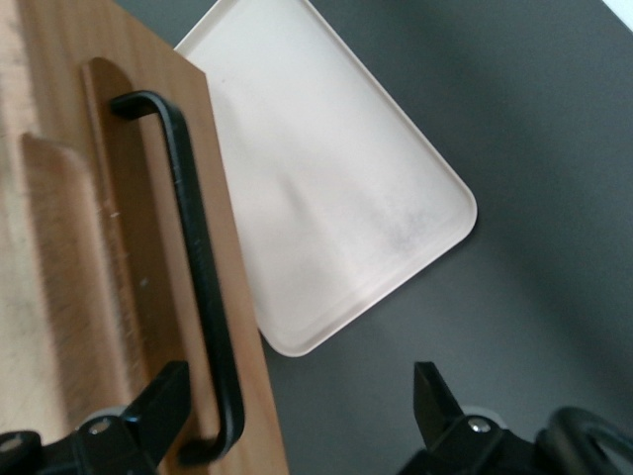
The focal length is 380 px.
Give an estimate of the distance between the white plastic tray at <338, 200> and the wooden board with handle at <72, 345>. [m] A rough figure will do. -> 0.30 metres
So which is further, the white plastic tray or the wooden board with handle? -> the white plastic tray
